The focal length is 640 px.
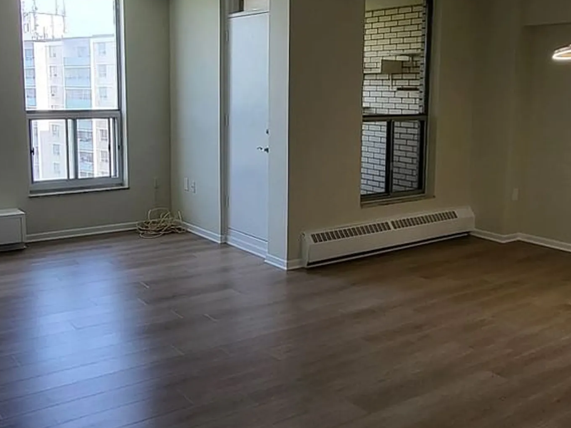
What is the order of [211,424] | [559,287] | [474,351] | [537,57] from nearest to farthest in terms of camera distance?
[211,424] < [474,351] < [559,287] < [537,57]

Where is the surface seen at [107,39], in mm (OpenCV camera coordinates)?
(-1695, -1671, 5957)

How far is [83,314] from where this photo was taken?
4001 millimetres

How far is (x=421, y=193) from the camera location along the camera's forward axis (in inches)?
234

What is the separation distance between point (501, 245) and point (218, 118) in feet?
9.34

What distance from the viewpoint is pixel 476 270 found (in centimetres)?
506

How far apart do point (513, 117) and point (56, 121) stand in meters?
4.25

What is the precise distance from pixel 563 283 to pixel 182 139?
367 centimetres

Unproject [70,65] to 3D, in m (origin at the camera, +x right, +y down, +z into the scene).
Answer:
(-2.00, -1.40, 5.86)

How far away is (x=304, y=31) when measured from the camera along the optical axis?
4.79 m

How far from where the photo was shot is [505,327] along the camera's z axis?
385cm

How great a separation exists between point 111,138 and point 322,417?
13.8 feet

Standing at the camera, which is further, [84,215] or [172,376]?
[84,215]

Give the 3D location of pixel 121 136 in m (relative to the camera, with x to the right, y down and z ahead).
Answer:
(-1.61, -0.77, 6.20)

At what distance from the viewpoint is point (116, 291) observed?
14.6 ft

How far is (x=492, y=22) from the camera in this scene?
5.85 metres

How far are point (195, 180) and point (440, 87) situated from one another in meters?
2.48

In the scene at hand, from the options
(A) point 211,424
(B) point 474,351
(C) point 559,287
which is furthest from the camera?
(C) point 559,287

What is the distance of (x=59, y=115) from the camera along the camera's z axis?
5871 millimetres

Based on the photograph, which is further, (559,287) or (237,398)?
(559,287)

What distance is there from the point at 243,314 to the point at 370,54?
360 cm

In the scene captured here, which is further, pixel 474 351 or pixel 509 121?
pixel 509 121

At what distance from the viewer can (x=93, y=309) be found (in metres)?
4.09
